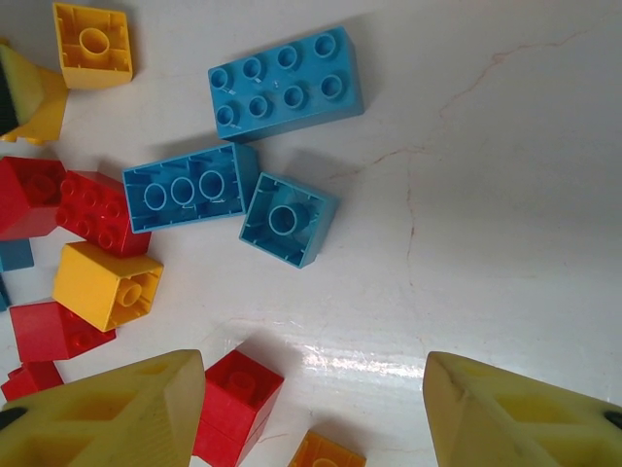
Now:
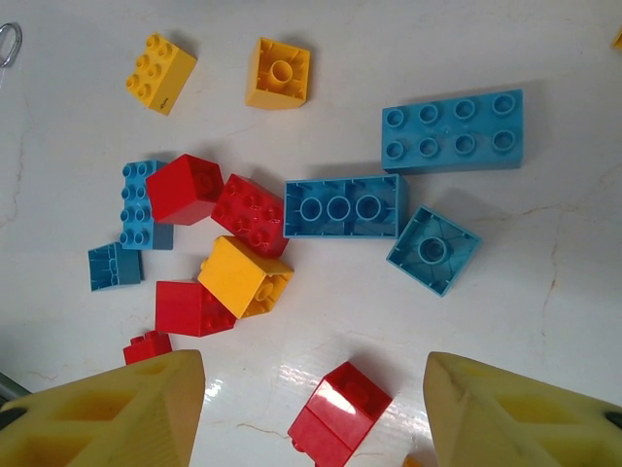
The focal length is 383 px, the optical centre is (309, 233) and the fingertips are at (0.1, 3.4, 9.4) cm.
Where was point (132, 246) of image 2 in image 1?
out of view
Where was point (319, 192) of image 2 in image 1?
[167, 175]
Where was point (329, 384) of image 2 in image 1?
[209, 381]
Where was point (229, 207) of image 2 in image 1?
[72, 209]
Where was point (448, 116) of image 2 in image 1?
[274, 68]
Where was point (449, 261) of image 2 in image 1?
[308, 227]
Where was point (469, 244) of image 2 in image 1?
[318, 207]
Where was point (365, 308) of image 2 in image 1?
[241, 291]
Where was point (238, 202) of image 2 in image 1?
[79, 203]
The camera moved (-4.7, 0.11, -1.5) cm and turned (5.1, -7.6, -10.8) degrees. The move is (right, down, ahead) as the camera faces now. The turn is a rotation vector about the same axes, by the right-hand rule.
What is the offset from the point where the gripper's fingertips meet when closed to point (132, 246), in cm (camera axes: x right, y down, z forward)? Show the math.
Match in image 1: out of view, so can't triangulate
Depth by eye ~ 27.1 cm
Right of the camera = (x - centre x) * depth / focal length = (132 - 309) * 27.1 / 383 = -12.5 cm
Down from the camera = (y - centre y) * depth / focal length = (246 - 233) * 27.1 / 383 = 0.9 cm
From the fingertips = (right, down, depth) - fingertips = (-12.5, 0.9, 27.1) - (0.1, 3.4, 9.4) = (-12.6, -2.5, 17.7) cm
Is that point where the fingertips would close? no
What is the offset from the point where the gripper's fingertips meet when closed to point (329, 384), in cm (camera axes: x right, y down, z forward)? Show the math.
Match in image 1: (209, 381)
Lens distortion: small
Without the rotation = (209, 381) rotated by (-5.1, 7.6, 10.8) degrees = (230, 399)
Shift in x = 230 - 329 = -99 px
Pixels from centre = 230 - 309 = -79 px
Depth = (focal length * move right - pixels from centre * move ahead) / shift = (383 * (-4.7) - (-79) * (-1.5)) / (-99) = (-1800.1 - 118.5) / (-99) = -1918.6 / (-99) = 19.4 cm
Right of the camera = (x - centre x) * depth / focal length = (329 - 309) * 19.4 / 383 = 1.0 cm
Down from the camera = (y - centre y) * depth / focal length = (384 - 233) * 19.4 / 383 = 7.6 cm
From the fingertips = (right, down, depth) - fingertips = (1.0, 7.6, 19.4) - (0.1, 3.4, 9.4) = (0.9, 4.2, 10.0) cm
Is that point where the fingertips would close? no
